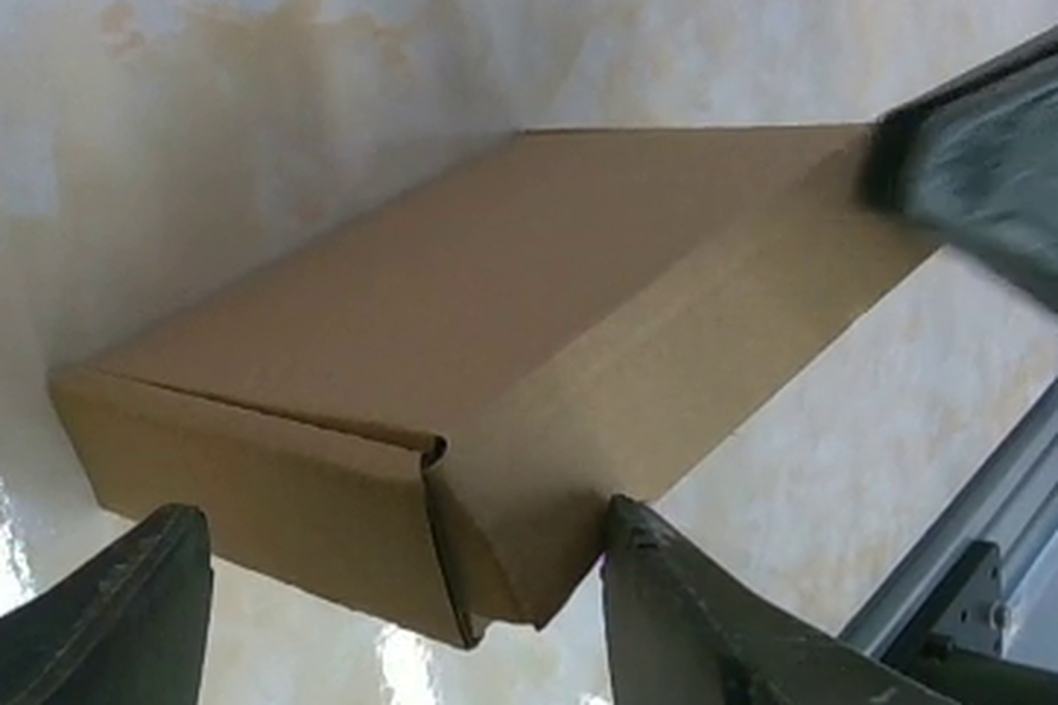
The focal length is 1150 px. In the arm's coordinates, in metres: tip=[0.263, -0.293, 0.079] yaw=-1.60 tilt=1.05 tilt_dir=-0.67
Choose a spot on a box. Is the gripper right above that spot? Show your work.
Box: pixel (407, 419)
Spot straight below the gripper: (399, 532)
Gap right in the picture ~ -0.007 m
Gap up in the picture ~ 0.017 m
Picture right, in the arm's axes = (cos(yaw), sin(yaw)) = (cos(-1.60), sin(-1.60)) = (-0.029, -1.000)
Picture up, in the arm's axes = (-sin(yaw), cos(yaw)) = (1.000, -0.029)
Move = gap right * picture right + gap up * picture up = -0.007 * (-0.029, -1.000) + 0.017 * (1.000, -0.029) = (0.017, 0.007) m
Target = tip + move = (0.263, -0.293) + (0.017, 0.007) = (0.280, -0.286) m
Distance to move = sqrt(0.017**2 + 0.007**2) = 0.018 m
Lined up (within 0.02 m)? 0.018 < 0.02, so yes
